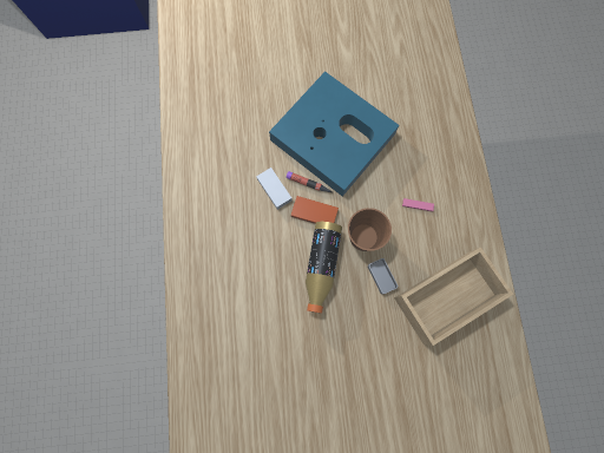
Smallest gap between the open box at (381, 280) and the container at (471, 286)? 0.014 meters.
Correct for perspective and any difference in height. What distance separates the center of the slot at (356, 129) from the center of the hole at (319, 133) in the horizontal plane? 0.078 meters.
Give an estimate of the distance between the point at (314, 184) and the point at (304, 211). 0.062 meters.
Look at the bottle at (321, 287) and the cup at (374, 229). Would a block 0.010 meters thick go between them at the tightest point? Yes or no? Yes.
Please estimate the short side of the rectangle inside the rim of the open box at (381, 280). 0.032 meters.
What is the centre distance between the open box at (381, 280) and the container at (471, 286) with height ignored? 0.134 meters.
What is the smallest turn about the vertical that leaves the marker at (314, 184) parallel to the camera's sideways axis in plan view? 23 deg.
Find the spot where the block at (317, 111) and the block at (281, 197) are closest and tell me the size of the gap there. 0.051 meters.
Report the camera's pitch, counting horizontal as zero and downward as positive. 77 deg.
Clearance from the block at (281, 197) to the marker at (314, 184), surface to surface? 0.016 meters.
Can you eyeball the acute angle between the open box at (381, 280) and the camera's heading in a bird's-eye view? 24 deg.
